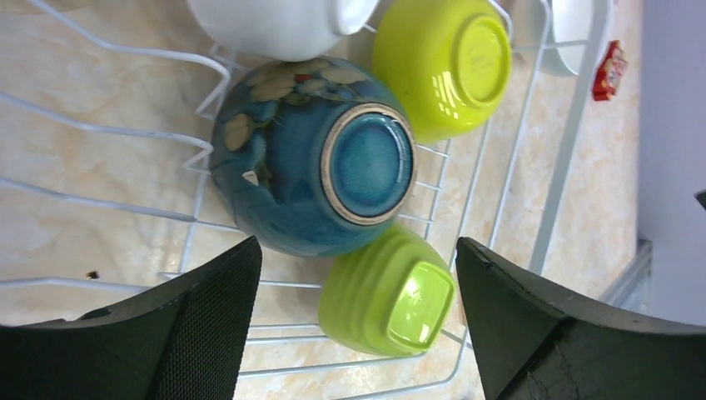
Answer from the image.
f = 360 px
### So if I just push forward from here, do I pass within 3 cm of the lime bowl seen at x=437, y=71? Reply YES or NO.
NO

### depth of the lime bowl seen at x=437, y=71
I need it in cm.
22.2 cm

